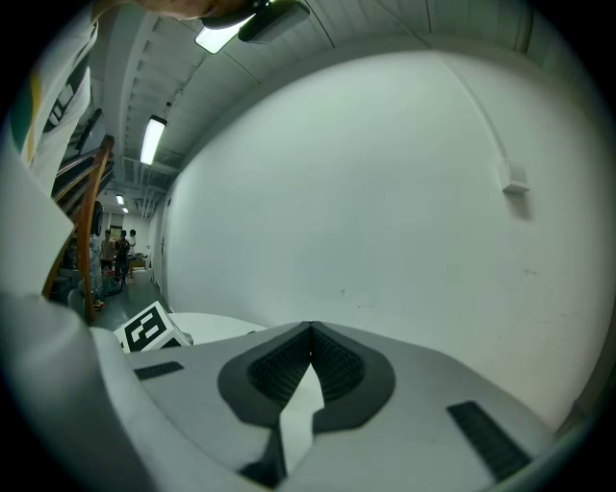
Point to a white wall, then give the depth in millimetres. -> [385, 191], 391 mm
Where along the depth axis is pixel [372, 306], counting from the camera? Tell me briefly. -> Approximately 385 mm.
